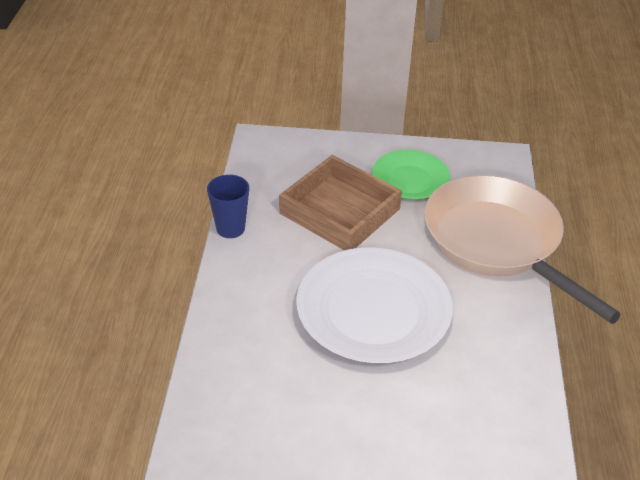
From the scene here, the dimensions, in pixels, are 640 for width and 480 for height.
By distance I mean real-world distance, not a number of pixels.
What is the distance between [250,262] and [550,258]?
1.481 meters

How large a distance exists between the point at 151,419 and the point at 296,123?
4.395 feet

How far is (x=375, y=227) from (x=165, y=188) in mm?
1504

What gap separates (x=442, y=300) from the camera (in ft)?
4.686

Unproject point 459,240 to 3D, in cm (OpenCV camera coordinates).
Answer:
(24.5, 0.1, 155.4)

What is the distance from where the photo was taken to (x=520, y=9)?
386.1cm

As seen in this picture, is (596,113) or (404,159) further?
(596,113)

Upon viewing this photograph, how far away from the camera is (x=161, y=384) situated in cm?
235.0

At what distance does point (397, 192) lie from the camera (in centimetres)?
158.1

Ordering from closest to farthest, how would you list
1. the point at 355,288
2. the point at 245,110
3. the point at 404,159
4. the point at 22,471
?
the point at 355,288
the point at 404,159
the point at 22,471
the point at 245,110

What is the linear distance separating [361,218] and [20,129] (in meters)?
1.963

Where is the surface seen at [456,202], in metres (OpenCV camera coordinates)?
(0.250, -0.069, 1.618)

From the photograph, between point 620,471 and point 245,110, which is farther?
point 245,110

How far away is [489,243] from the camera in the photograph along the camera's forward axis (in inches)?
61.02

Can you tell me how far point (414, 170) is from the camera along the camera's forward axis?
1.693 m

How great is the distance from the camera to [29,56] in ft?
11.468

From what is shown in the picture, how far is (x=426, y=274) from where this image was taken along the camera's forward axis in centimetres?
147.0
